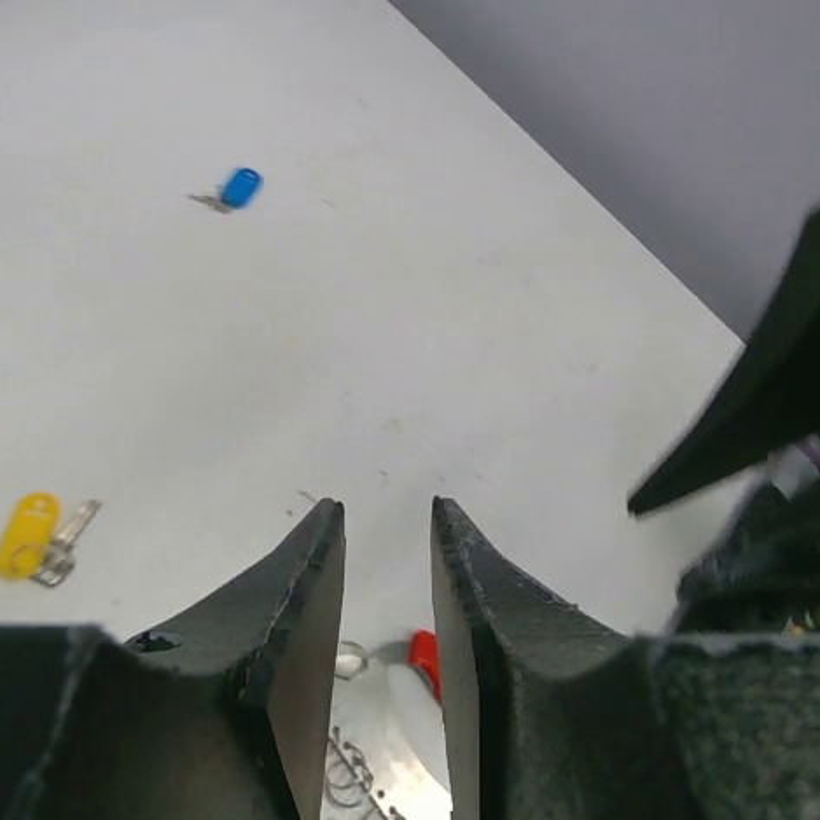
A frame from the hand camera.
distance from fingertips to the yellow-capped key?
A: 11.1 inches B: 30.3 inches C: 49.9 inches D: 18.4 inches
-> A: 11.1 inches
